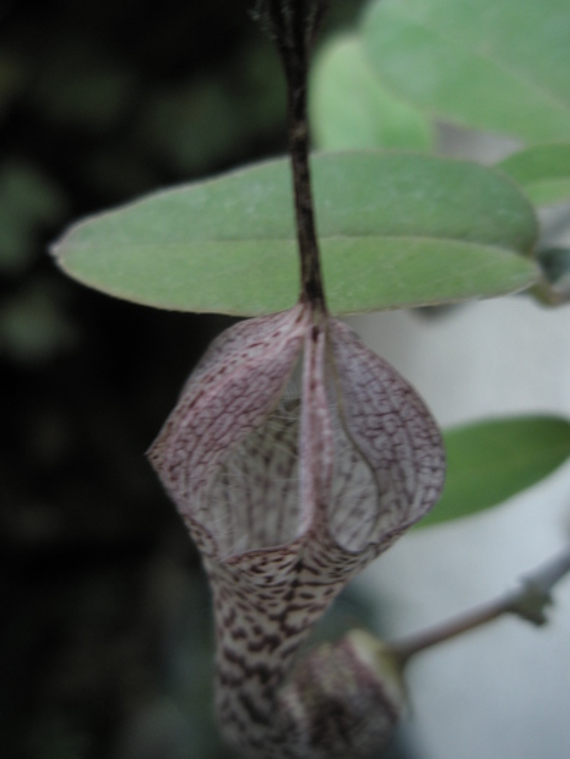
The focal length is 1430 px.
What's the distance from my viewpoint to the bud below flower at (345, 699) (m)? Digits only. 0.095
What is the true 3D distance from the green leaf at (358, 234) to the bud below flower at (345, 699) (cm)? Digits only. 3.2
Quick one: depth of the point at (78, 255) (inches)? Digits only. 3.4
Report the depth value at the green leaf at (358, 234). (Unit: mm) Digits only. 84
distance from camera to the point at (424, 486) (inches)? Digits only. 3.0
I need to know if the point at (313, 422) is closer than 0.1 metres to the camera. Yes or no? yes
